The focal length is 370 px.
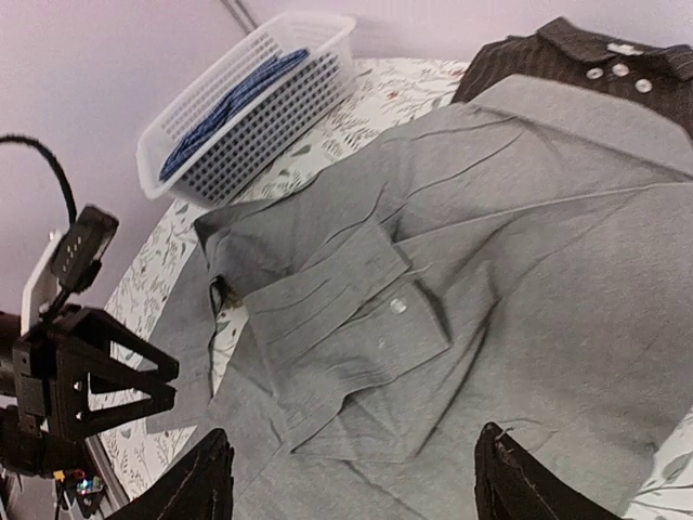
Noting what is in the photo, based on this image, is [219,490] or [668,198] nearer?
[219,490]

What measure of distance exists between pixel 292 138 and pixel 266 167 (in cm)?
5.5

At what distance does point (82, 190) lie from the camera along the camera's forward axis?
0.498m

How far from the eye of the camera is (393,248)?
0.271 meters

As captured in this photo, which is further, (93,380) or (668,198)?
(93,380)

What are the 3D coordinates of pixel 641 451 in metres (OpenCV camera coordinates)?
(0.177, 0.117, 0.152)

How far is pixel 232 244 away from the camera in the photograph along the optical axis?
0.391m

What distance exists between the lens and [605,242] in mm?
173

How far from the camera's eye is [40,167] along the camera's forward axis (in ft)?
1.403

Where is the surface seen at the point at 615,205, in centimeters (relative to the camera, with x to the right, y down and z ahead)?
(15.2, -3.0, 17.1)

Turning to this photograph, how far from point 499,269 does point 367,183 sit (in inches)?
6.87

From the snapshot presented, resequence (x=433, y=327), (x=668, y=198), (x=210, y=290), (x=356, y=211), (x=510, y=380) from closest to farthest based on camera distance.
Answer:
(x=668, y=198) → (x=510, y=380) → (x=433, y=327) → (x=356, y=211) → (x=210, y=290)

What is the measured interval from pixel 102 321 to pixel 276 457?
182 millimetres

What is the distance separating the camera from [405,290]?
0.268 meters

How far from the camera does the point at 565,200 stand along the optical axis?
190 mm

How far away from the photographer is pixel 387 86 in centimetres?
47.2

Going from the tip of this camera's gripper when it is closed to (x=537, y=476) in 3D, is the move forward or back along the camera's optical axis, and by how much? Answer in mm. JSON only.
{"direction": "back", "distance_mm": 32}

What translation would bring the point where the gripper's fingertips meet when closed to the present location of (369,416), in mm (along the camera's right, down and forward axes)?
(15, 72, 179)

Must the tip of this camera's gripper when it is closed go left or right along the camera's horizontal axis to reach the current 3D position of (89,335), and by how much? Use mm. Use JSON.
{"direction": "left", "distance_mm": 188}

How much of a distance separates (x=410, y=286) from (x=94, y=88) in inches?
22.48

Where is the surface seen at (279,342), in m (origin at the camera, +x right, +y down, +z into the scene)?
(-0.063, 0.078, 0.329)

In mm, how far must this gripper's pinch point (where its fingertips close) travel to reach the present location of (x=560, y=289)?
158

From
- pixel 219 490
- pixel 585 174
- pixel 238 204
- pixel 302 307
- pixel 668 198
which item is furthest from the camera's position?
pixel 238 204

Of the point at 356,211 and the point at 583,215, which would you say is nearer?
the point at 583,215

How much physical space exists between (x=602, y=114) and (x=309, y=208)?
29.7 cm

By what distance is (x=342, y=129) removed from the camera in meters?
0.462

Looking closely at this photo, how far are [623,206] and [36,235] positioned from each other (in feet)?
2.375
